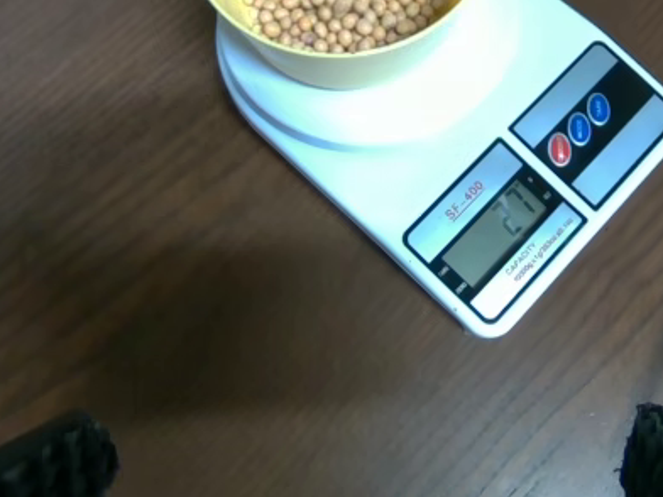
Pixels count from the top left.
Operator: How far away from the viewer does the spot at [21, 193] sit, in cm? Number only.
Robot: 28.0
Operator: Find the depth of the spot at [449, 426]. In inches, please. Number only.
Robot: 9.2
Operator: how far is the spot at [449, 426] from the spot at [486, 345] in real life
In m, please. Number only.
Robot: 0.039
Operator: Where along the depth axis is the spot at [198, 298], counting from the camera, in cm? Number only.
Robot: 25.8
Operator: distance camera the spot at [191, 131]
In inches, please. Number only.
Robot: 11.2
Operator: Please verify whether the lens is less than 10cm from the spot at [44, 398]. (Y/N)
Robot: N
